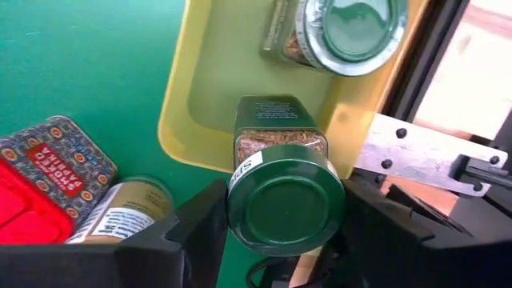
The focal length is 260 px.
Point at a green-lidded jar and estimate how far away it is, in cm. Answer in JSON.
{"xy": [286, 191], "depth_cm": 8.8}
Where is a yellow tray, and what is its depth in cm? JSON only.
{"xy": [221, 71], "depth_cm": 21.2}
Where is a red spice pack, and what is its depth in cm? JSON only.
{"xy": [50, 152], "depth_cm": 16.5}
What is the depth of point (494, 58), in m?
0.248
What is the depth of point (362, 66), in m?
0.114
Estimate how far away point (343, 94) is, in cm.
21.3
